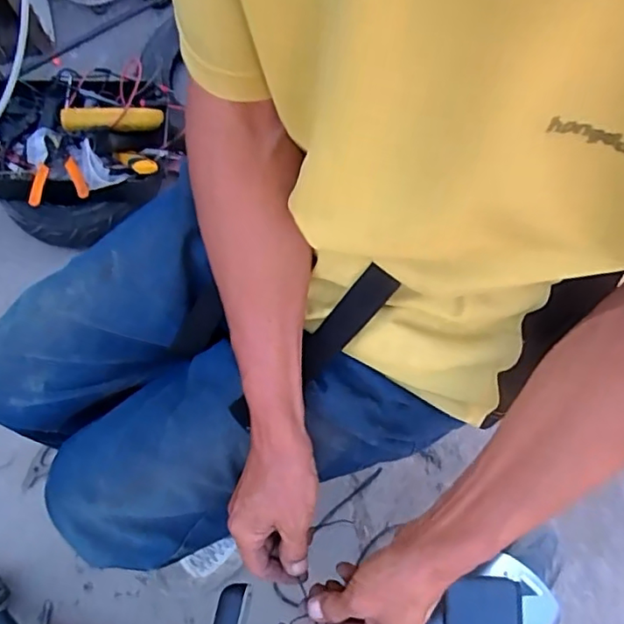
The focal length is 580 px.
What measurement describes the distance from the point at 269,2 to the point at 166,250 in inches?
11.44

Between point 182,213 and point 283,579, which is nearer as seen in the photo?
point 283,579

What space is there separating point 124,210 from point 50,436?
0.591 metres

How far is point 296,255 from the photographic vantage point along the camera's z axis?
1.485 feet

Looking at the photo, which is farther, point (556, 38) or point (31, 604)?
point (31, 604)

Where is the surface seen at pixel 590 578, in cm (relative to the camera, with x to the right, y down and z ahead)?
(47.0, 45.4, 98.4)

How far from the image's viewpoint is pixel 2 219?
1.125m

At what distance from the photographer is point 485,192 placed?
298 mm

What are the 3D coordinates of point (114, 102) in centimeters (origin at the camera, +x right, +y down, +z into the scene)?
(-36.0, -37.5, 105.7)

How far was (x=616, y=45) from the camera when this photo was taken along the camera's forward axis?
0.748 ft

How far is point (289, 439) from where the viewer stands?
17.85 inches

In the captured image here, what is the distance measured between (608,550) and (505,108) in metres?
0.991

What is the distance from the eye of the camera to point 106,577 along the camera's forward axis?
3.078 feet

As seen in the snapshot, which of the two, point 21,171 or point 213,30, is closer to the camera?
point 213,30

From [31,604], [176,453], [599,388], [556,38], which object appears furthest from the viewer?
[31,604]

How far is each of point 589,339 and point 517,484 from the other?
11.0cm

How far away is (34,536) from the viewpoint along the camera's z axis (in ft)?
3.097

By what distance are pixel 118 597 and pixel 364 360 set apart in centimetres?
73.5

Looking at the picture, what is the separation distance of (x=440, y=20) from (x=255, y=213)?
0.212 m

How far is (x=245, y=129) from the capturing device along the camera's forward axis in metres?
0.402

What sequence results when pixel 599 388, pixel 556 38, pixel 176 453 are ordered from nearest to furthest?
pixel 556 38, pixel 599 388, pixel 176 453

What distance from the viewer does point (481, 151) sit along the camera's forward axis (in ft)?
0.917

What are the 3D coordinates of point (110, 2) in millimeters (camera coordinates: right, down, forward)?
(-432, -655, 1263)
